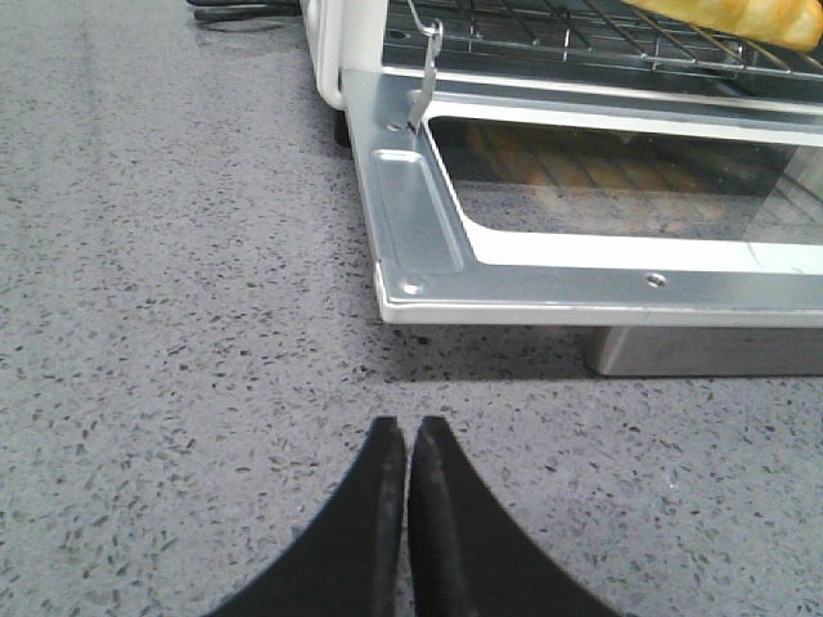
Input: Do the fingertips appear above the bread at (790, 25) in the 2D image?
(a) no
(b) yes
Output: a
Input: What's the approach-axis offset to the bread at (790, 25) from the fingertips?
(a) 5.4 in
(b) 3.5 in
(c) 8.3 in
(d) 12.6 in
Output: c
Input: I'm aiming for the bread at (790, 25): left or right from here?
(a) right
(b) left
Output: a
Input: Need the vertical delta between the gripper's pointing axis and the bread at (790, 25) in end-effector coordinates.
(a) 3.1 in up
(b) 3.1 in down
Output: a
